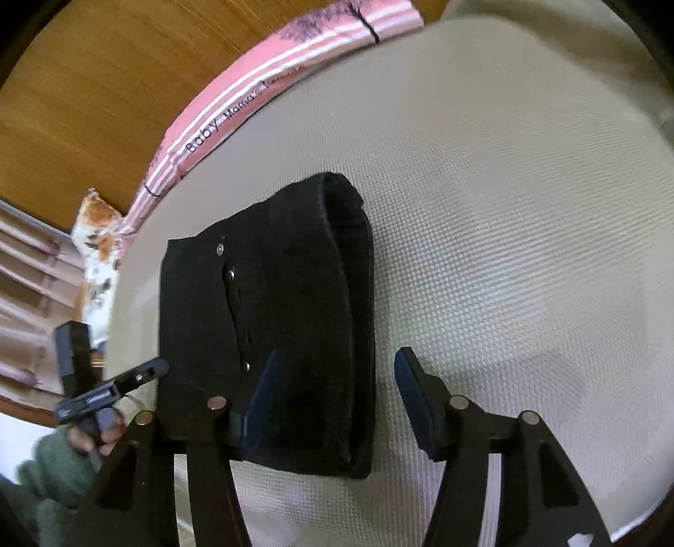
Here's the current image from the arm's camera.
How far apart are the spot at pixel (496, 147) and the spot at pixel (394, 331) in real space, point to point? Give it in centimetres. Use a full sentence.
Measured point to point, the spot at pixel (496, 147) and the spot at pixel (394, 331) are 15.4 centimetres apart.
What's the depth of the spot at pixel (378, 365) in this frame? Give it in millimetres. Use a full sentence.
The spot at pixel (378, 365) has a depth from the camera of 146 millimetres.
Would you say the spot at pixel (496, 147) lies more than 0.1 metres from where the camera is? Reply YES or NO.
YES
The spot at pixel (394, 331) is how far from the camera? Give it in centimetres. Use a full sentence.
The spot at pixel (394, 331) sits 14.9 centimetres from the camera.
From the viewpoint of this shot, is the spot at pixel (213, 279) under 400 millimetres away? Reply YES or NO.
YES
